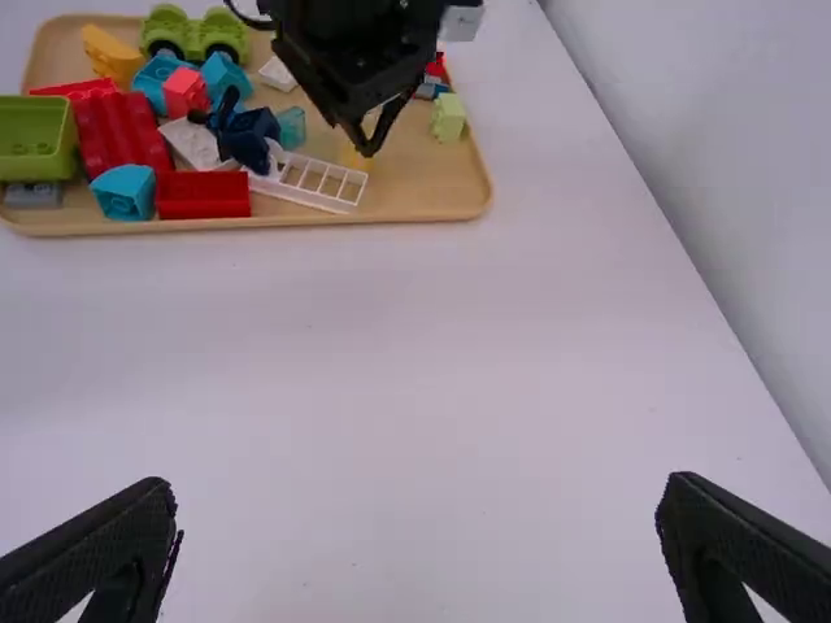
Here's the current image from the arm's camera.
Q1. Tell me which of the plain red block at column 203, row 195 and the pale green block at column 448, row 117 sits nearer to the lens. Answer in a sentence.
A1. For the plain red block at column 203, row 195 versus the pale green block at column 448, row 117, closer to the camera is the plain red block.

